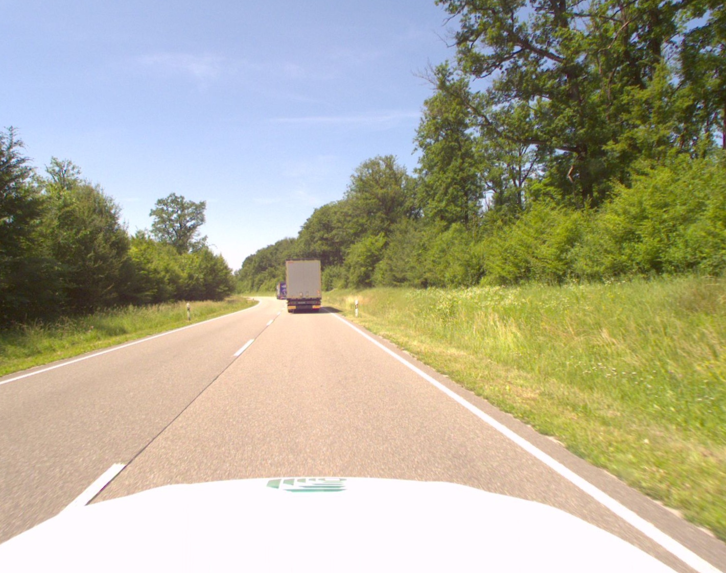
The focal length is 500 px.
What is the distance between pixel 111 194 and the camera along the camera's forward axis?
98.4 feet

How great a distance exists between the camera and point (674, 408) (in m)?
6.80

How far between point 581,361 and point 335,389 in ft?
14.3

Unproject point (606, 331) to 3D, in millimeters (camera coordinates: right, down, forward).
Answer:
(4383, 827, 9775)

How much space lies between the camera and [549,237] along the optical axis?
1959cm

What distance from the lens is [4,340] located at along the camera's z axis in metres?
14.4

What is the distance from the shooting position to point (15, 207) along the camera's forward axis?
63.1ft

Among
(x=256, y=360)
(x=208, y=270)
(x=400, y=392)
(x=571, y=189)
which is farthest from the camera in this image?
(x=208, y=270)

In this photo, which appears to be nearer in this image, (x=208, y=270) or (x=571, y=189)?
(x=571, y=189)

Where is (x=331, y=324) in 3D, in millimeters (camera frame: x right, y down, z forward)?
(-1666, 1788, 23930)

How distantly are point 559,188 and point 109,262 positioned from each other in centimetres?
2751

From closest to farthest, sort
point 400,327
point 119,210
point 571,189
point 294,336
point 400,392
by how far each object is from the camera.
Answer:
point 400,392, point 294,336, point 400,327, point 119,210, point 571,189

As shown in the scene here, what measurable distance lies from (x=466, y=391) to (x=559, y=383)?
1819 millimetres

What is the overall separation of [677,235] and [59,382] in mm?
15417

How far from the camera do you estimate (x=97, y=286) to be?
26.9 meters

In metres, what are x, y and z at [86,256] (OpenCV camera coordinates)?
(-15.22, -1.61, 25.45)

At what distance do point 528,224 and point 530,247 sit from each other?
170 centimetres

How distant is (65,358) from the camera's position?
11.6 m

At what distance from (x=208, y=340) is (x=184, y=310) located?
1835 centimetres

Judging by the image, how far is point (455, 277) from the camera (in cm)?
3113

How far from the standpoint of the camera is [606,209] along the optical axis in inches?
713

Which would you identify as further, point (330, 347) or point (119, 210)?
point (119, 210)
